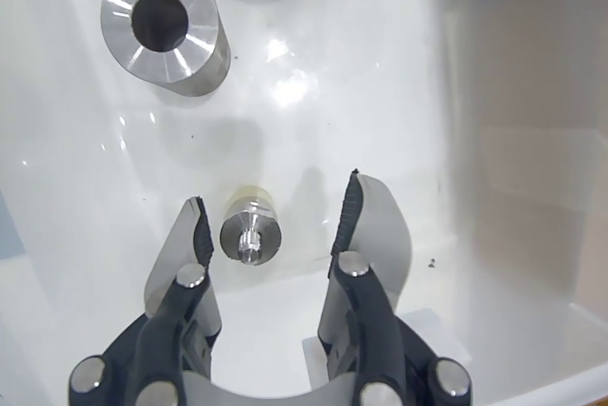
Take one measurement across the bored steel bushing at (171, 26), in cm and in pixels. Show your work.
True span: about 3.7 cm
Endpoints: (107, 46), (218, 13)
Apparent span = sqrt((218 - 107)^2 + (46 - 13)^2) = 116 px
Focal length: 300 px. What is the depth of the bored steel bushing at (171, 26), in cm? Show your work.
Depth = focal length * true span / apparent span = 300 * 3.7 / 116 = 9.6 cm
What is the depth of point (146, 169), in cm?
15.1
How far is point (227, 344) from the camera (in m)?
0.183
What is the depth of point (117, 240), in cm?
15.8
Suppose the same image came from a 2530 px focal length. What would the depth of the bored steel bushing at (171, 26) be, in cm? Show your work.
Depth = focal length * true span / apparent span = 2530 * 3.7 / 116 = 80.7 cm
